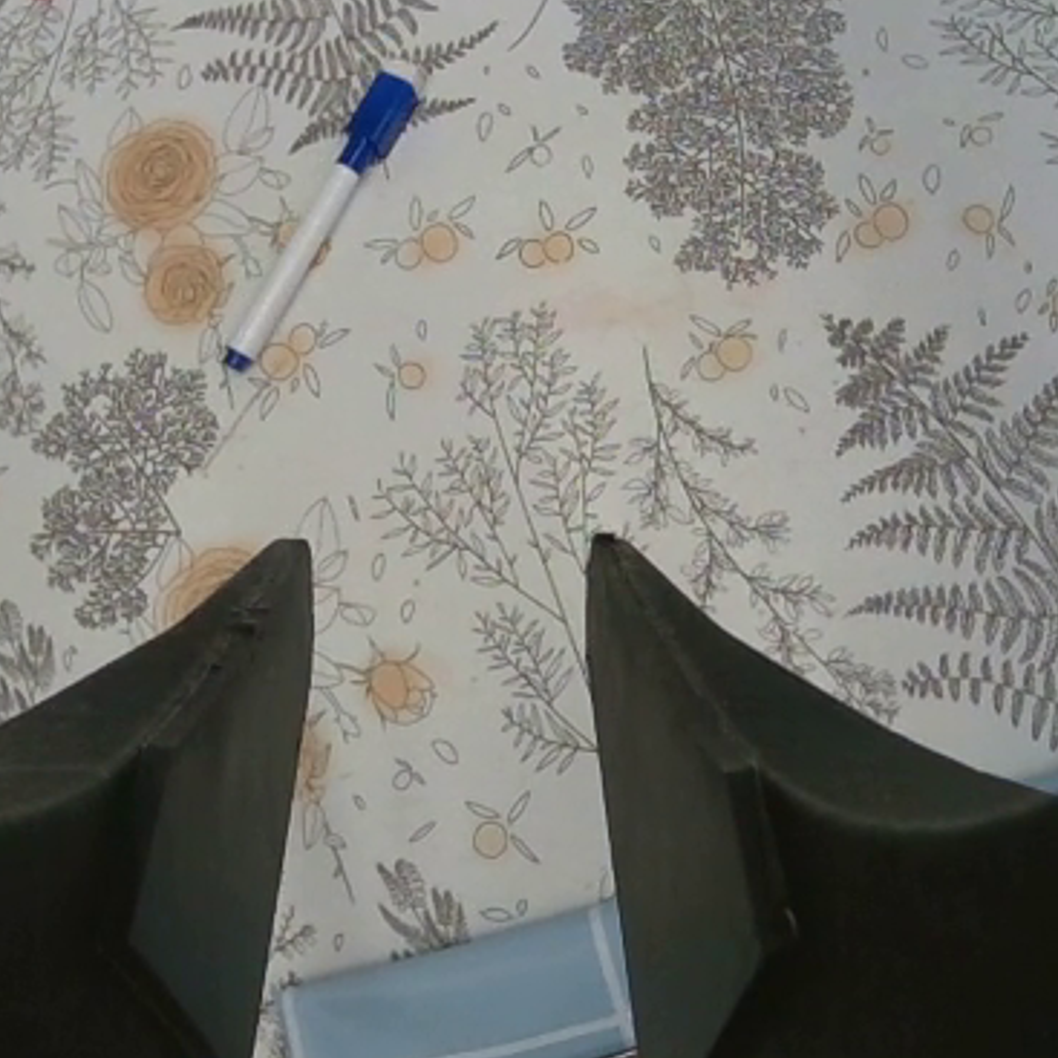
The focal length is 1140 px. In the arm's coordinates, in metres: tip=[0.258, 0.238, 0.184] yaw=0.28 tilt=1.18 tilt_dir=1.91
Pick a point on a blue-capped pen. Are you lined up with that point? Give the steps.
Blue-capped pen: at (390, 105)
Spot straight below the gripper: (550, 678)
Offset right in the image ~ -0.044 m
Offset up in the image ~ 0.173 m
Image right, in the arm's axes = (cos(yaw), sin(yaw)) = (cos(0.28), sin(0.28)) = (0.961, 0.276)
Image up, in the arm's axes = (-sin(yaw), cos(yaw)) = (-0.276, 0.961)
Move = offset right * image right + offset up * image up = -0.044 * (0.961, 0.276) + 0.173 * (-0.276, 0.961) = (-0.090, 0.154) m
Target = tip + move = (0.258, 0.238) + (-0.090, 0.154) = (0.168, 0.392) m
Distance to move = sqrt((-0.090)**2 + 0.154**2) = 0.178 m
Lined up (within 0.02 m)? 0.178 >= 0.02, so no
